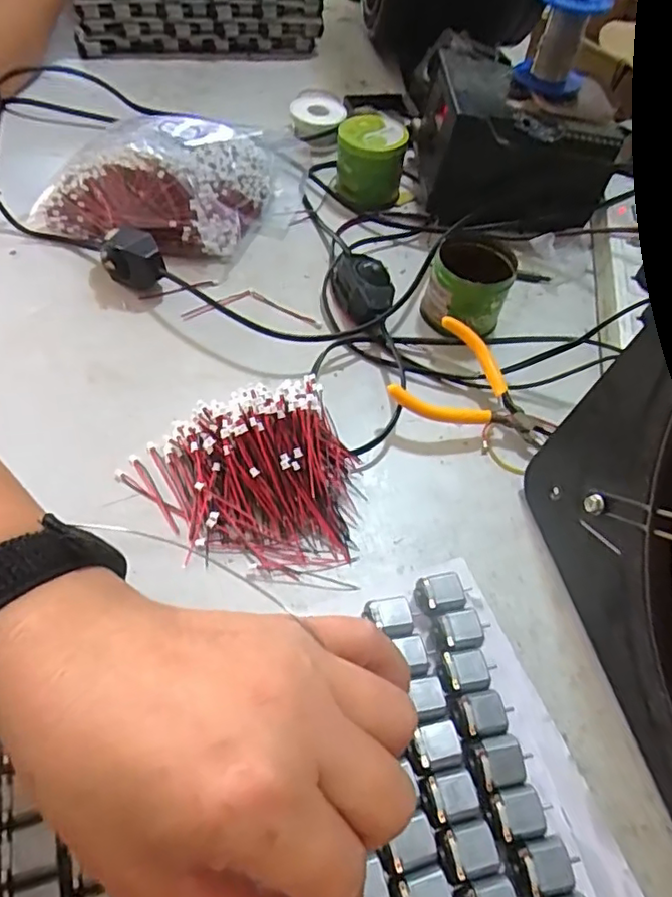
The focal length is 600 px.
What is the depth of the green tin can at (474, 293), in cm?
42.8
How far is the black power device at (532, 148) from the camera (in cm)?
49.9
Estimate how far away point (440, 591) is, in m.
0.302
